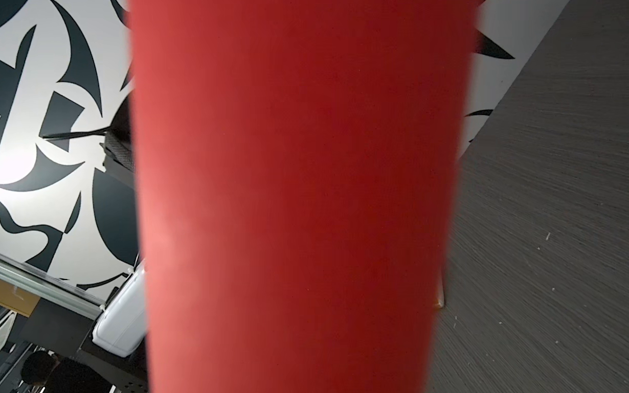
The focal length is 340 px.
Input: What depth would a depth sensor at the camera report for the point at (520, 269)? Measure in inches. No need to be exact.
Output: 20 inches or so.
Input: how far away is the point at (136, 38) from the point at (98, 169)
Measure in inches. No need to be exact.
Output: ~28 inches
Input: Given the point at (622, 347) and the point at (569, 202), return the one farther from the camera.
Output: The point at (569, 202) is the more distant one.
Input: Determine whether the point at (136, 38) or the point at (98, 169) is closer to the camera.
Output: The point at (136, 38) is closest.
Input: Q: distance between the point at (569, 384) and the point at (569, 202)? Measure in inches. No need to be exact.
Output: I get 8 inches.
